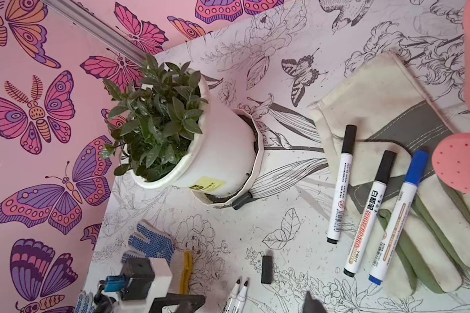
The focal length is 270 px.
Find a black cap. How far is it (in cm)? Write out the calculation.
Location: (388, 157)
Endpoints: (380, 181), (390, 151)
Span in the image = sqrt((390 - 380)^2 + (181 - 151)^2) = 32 px
Physical span ≈ 3.4 cm
Depth = focal length * physical span / span in the image = 270 * 3.4 / 32 = 28.7 cm
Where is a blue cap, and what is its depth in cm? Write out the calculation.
Location: (418, 164)
Endpoints: (411, 183), (423, 150)
Span in the image = sqrt((423 - 411)^2 + (183 - 150)^2) = 35 px
Physical span ≈ 3.5 cm
Depth = focal length * physical span / span in the image = 270 * 3.5 / 35 = 27.0 cm
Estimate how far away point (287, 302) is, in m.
0.346
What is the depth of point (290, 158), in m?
0.405
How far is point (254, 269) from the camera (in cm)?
38.9
